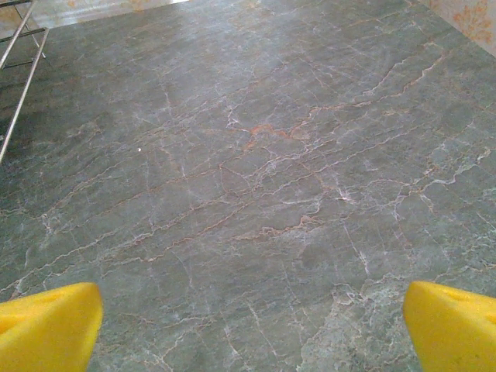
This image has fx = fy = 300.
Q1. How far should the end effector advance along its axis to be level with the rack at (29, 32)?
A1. Around 32 centimetres.

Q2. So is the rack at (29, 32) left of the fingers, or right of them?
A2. Left.

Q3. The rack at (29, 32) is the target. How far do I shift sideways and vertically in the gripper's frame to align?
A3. Left by 26 centimetres, up by 8 centimetres.

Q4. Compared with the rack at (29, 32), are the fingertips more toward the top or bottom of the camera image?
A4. Bottom.

